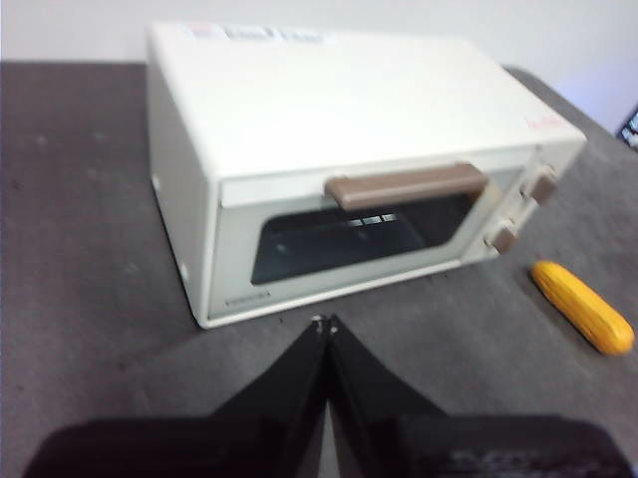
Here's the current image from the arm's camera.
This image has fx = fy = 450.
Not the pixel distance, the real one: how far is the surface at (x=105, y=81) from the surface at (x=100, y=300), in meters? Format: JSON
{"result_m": 0.389}

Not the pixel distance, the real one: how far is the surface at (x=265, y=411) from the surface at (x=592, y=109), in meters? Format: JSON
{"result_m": 1.644}

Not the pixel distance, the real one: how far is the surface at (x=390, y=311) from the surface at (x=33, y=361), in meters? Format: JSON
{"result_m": 0.331}

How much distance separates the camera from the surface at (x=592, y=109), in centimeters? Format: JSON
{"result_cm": 142.2}

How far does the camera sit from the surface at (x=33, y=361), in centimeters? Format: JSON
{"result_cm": 37.0}

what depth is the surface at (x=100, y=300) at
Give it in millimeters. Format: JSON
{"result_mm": 421}

